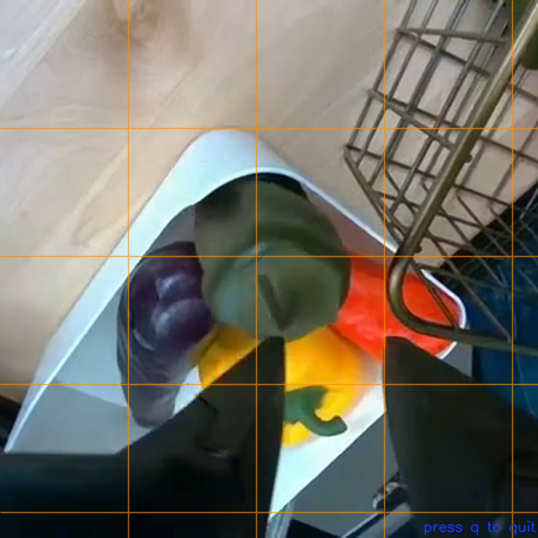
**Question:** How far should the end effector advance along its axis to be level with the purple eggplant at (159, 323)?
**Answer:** 7.4cm

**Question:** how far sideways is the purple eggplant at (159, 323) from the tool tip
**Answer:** Left: 5.5cm

